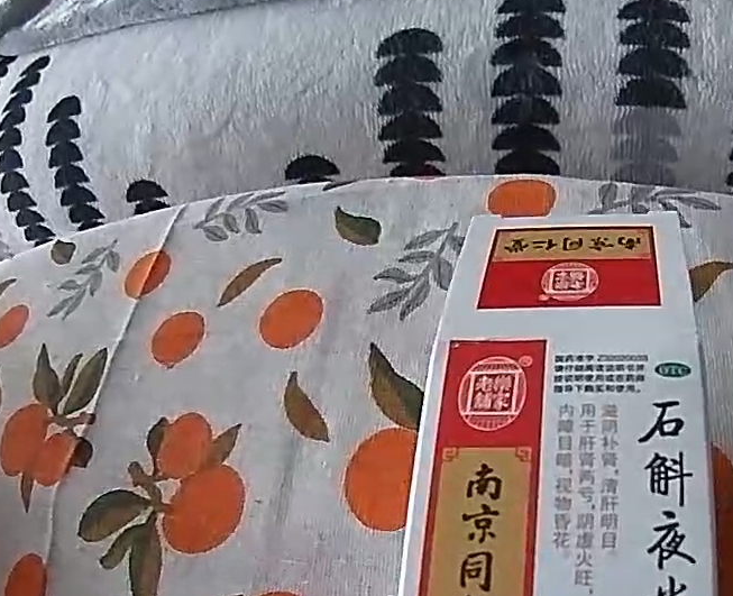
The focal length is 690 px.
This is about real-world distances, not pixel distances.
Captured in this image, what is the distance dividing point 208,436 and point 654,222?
13.1cm

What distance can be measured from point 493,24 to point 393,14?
0.043 meters

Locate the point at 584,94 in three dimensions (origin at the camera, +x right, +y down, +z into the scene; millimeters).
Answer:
(79, -81, 251)

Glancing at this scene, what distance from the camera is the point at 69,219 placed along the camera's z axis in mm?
368

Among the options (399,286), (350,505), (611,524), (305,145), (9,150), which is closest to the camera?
(611,524)

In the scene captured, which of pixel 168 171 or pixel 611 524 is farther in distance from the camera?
pixel 168 171

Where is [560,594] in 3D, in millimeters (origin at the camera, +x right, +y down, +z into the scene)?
(27, 42, 88)

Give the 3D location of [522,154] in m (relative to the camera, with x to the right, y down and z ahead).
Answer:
(0.060, -0.059, 0.272)

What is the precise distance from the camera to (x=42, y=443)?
21.2 centimetres

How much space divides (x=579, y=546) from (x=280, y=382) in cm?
11.7

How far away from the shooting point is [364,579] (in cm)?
15.2

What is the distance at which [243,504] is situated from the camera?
175 millimetres

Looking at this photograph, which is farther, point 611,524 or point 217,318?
point 217,318

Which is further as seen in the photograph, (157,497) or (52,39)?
(52,39)

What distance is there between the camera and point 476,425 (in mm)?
110

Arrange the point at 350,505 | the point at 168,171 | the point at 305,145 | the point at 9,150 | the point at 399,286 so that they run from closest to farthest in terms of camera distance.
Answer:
the point at 350,505
the point at 399,286
the point at 305,145
the point at 168,171
the point at 9,150

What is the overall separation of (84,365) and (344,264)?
0.320 feet

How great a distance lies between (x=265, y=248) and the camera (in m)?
0.232

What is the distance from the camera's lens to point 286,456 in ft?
0.588

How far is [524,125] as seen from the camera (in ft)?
0.869

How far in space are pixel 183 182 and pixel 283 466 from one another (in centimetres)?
19.2

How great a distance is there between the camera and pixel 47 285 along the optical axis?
264 mm

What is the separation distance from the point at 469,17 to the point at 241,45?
10.3 cm
